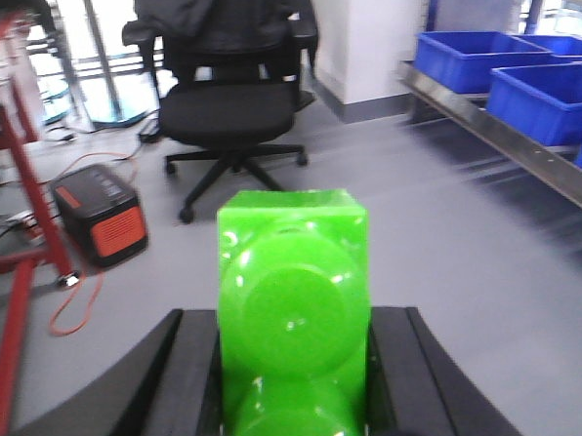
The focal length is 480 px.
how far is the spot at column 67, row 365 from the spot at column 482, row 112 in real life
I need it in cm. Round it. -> roughly 159 centimetres
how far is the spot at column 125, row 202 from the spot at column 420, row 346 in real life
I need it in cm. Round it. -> roughly 158 centimetres
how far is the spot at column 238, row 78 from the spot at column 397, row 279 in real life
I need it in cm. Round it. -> roughly 104 centimetres
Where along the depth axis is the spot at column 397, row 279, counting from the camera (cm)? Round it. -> roughly 159 centimetres
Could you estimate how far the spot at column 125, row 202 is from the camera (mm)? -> roughly 1573 millimetres
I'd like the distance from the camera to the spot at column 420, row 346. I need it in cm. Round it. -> roughly 10 centimetres
